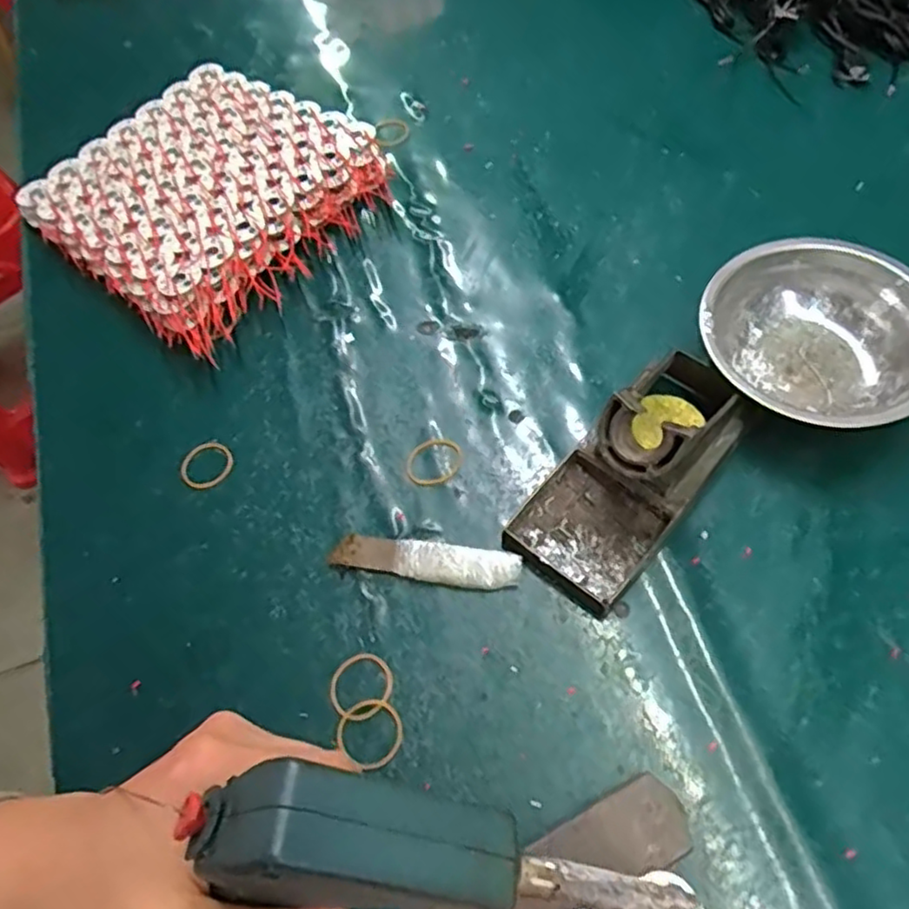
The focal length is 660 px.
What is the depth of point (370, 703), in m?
0.336
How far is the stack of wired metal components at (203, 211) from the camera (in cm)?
53.0
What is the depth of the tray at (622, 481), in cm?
35.0
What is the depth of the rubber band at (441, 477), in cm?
39.8
